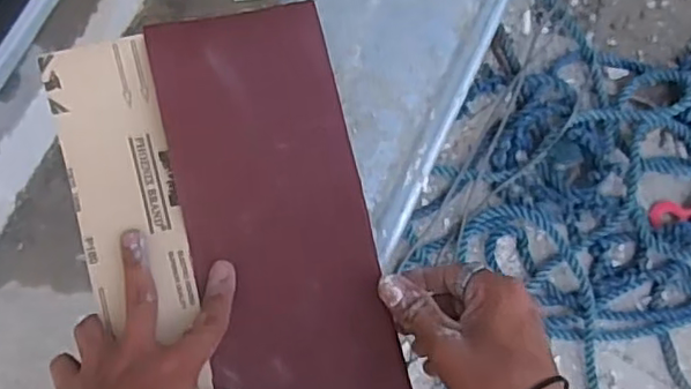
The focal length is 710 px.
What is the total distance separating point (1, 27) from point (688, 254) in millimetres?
1226

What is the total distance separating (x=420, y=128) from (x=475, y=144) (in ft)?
2.840

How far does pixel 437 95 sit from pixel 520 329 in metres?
0.181

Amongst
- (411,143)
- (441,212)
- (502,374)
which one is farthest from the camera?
(441,212)

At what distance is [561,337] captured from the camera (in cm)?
129.7

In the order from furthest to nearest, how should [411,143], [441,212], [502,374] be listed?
[441,212], [411,143], [502,374]

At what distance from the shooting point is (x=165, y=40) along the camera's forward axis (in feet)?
1.480

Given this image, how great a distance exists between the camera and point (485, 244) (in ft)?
4.255

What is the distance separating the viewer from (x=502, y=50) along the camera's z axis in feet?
4.463

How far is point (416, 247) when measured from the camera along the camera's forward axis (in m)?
1.273

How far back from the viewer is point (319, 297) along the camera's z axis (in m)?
0.441

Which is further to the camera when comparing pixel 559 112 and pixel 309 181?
pixel 559 112

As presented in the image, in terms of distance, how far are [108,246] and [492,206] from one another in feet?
3.146

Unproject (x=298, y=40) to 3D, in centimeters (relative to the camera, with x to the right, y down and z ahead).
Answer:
(-3.1, -10.0, 46.4)

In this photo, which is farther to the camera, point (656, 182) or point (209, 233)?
point (656, 182)

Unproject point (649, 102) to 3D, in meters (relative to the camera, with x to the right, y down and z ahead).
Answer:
(0.584, -0.177, 1.386)

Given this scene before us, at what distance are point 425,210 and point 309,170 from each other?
863 mm

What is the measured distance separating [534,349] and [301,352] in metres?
0.142

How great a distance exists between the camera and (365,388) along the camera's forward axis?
0.430 metres

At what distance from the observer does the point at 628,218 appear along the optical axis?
132.1cm

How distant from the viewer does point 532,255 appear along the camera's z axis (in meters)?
1.299

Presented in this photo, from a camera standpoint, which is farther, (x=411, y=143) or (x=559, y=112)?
(x=559, y=112)

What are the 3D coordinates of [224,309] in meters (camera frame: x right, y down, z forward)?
(-0.075, 0.071, 0.433)
